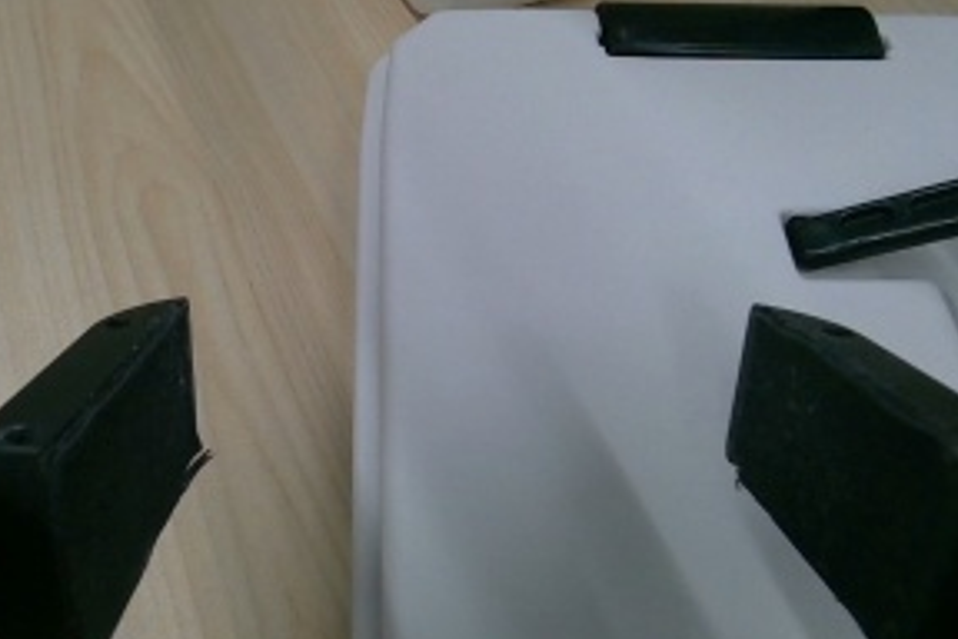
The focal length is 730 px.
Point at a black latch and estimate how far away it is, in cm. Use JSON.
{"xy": [736, 31], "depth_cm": 17.3}
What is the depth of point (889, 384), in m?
0.072
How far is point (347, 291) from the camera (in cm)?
17.1
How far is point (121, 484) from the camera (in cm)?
7.7
